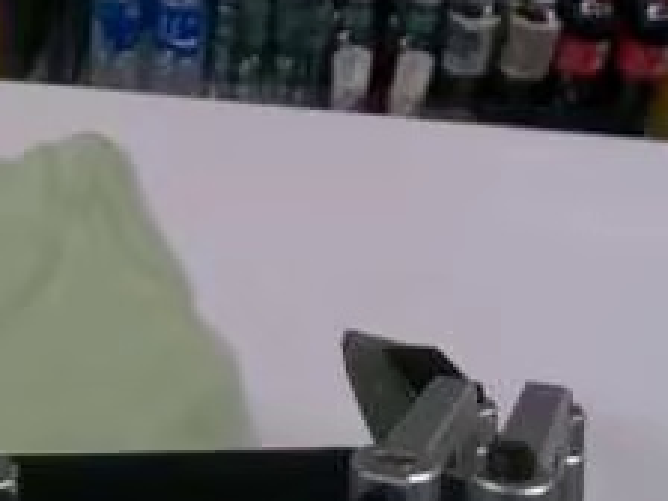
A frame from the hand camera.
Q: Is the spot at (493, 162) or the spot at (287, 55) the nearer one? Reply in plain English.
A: That would be the spot at (493, 162).
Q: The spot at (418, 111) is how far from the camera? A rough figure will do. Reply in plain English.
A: About 129 centimeters.
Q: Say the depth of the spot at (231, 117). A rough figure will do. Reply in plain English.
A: That's 46 centimeters.
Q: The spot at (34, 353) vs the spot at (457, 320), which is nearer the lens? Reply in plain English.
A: It looks like the spot at (34, 353) is nearer.
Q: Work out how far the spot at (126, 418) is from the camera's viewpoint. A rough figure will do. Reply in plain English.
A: Its depth is about 31 centimeters.
